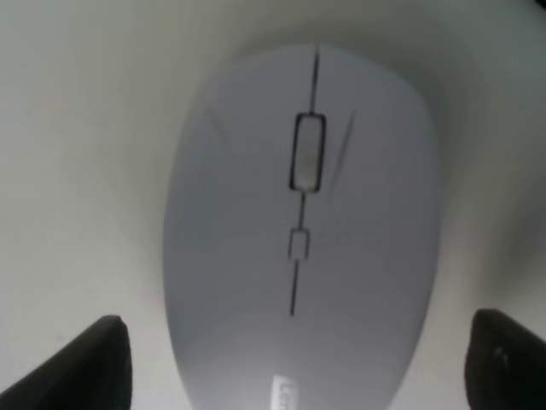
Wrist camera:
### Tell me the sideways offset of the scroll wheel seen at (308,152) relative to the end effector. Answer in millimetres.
3 millimetres to the right.

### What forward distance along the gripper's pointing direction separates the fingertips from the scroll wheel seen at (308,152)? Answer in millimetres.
5 millimetres.

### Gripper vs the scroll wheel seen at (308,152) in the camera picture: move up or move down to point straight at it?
Up.

